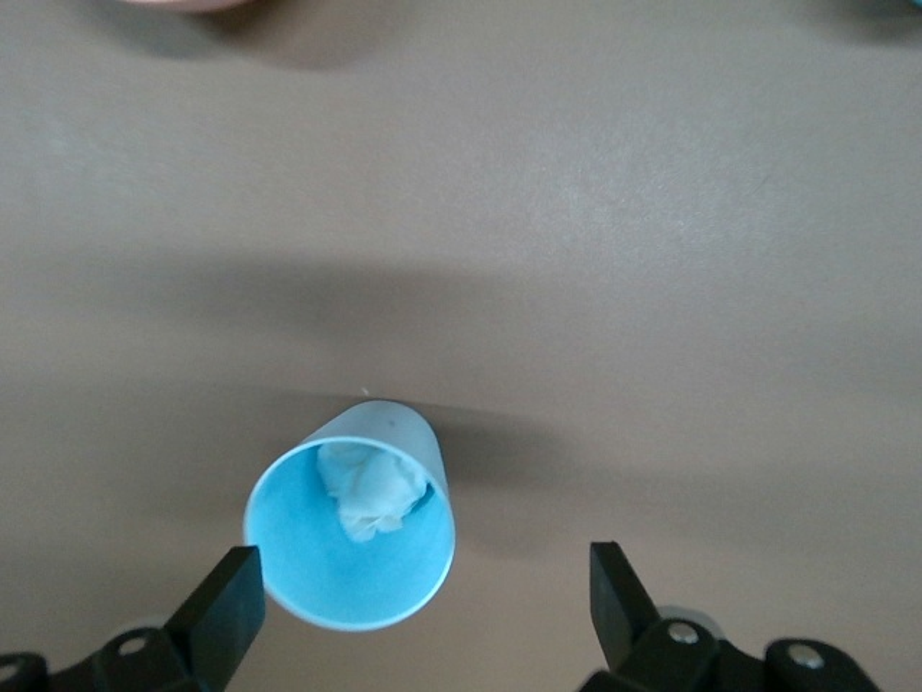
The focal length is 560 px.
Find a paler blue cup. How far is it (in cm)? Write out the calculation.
Position in the image: (337, 583)
Opposite edges: (316, 431), (397, 621)
Size in the image = √((397 − 316)² + (621 − 431)²) = 207 px
Real size ≈ 7.7 cm
Distance from the camera = focal length × real size ÷ size in the image = 560 × 7.7 ÷ 207 = 20.8 cm
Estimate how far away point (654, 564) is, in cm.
28.2
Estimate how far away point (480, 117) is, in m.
0.24
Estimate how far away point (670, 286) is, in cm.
25.5
